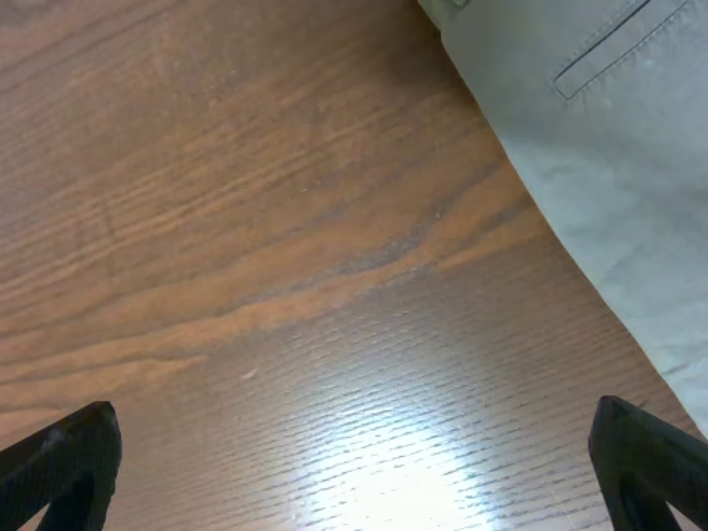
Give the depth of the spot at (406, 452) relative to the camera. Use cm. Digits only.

25.9

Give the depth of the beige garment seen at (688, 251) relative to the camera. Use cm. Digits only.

20.9

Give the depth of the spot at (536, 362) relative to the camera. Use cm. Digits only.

24.4

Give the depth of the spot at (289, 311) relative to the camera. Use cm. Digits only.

26.6

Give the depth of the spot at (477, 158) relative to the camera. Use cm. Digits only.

24.3

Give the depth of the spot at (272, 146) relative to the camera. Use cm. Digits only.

26.2

